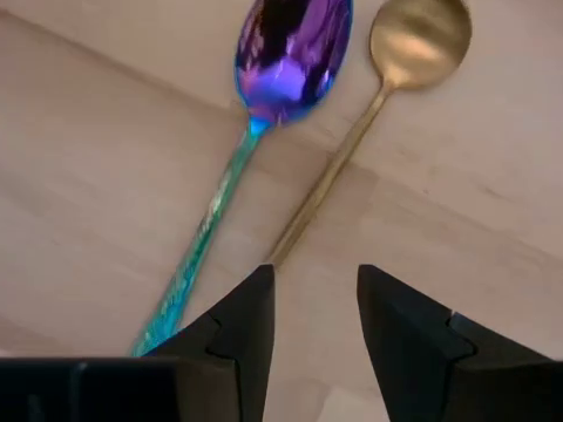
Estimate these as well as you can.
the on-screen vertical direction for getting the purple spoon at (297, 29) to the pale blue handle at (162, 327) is down
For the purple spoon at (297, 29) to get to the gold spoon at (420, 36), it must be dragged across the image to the right.
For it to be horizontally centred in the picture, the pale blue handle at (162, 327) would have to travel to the right.
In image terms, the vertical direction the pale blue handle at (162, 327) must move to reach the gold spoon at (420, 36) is up.
